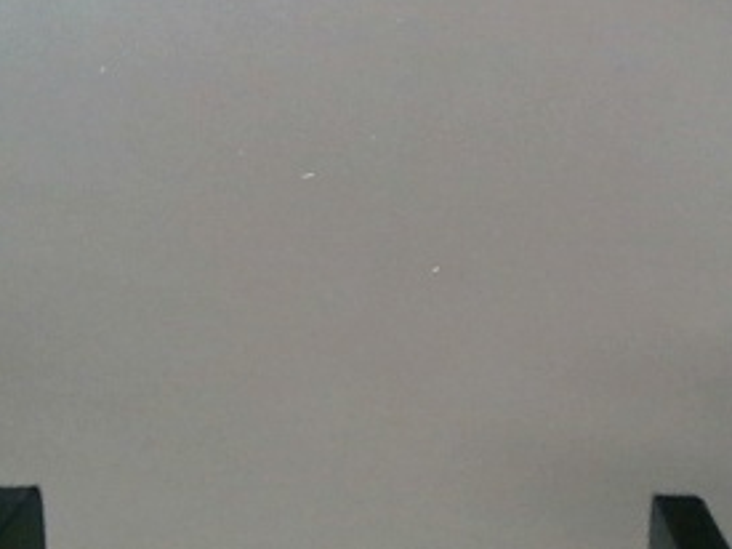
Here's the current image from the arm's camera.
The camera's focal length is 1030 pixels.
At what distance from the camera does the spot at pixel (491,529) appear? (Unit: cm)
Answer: 61.8 cm.
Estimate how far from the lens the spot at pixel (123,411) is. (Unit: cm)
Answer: 62.3 cm.
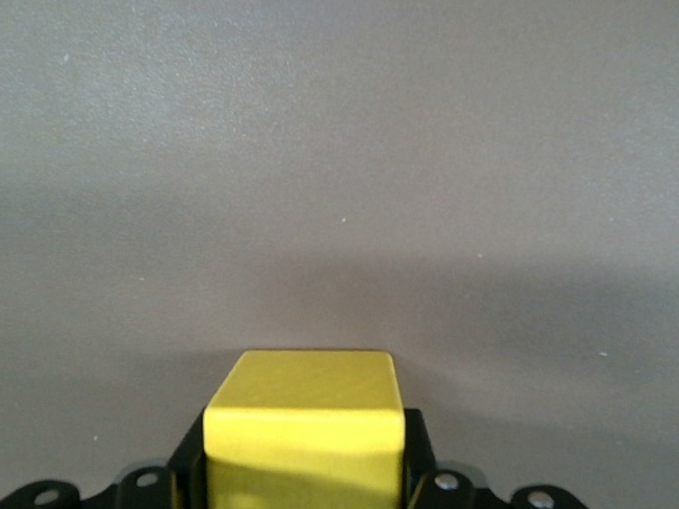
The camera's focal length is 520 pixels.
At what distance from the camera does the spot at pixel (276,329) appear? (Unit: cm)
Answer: 17.3 cm.
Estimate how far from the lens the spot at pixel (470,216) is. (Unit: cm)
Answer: 16.6 cm.
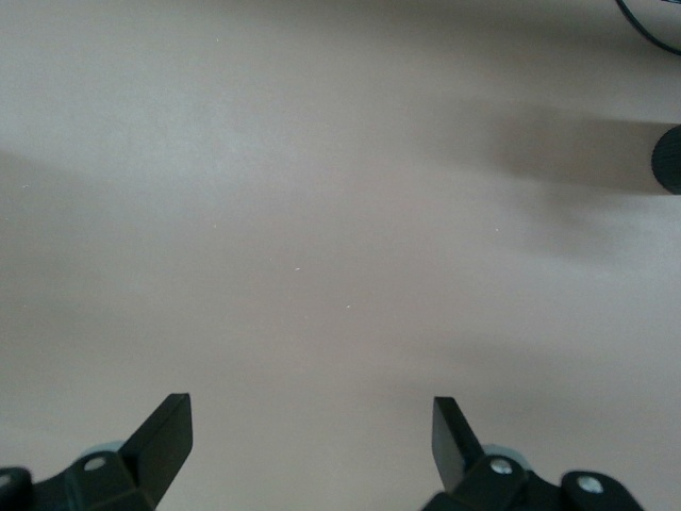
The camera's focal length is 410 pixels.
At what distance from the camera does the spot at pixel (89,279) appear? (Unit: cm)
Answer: 59.4 cm.
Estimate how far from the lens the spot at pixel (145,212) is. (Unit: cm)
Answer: 58.3 cm.
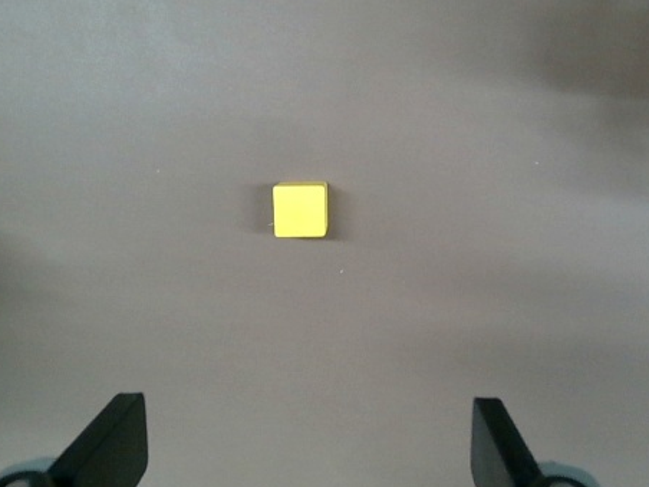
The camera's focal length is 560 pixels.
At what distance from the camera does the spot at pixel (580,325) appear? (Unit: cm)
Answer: 59.3 cm.
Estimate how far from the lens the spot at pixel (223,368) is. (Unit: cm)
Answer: 62.8 cm.
